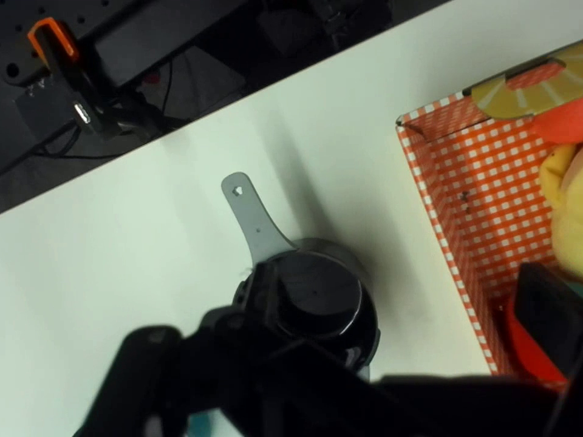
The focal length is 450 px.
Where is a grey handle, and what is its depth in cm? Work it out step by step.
Pixel: (267, 241)
Opposite edges: (239, 172), (274, 255)
Apparent span = √((274 - 239)² + (255 - 172)²) = 90 px
Physical span ≈ 7.1 cm
Depth = focal length · physical span / apparent span = 450 · 7.1 / 90 = 35.5 cm
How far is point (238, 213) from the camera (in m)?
0.352
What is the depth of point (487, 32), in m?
0.381
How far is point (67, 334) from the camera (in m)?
0.473
